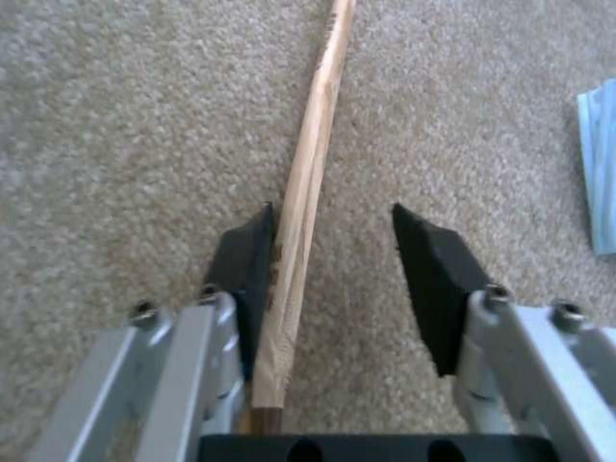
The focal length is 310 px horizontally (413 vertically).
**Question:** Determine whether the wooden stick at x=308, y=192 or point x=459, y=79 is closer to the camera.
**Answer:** The wooden stick at x=308, y=192.

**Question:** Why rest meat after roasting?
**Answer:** Resting lets the meat hold on to more of its juices when it is cut.

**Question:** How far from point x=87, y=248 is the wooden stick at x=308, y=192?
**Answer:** 8.5 cm.

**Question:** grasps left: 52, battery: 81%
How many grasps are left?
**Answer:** 52 grasps

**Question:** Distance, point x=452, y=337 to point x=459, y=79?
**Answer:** 15.9 cm.

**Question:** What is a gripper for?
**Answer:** Grasping and holding objects

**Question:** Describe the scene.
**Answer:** A long, light-colored piece of wood lies on a speckled beige-grey carpet, running between the open jaws of a gripper. The gripper has black fingertips on grey metal arms. Part of a pale blue, folded fabric-like item is visible at the right edge.

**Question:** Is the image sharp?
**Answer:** No, it's somewhat blurry

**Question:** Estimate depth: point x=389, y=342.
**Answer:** 12.9 cm.

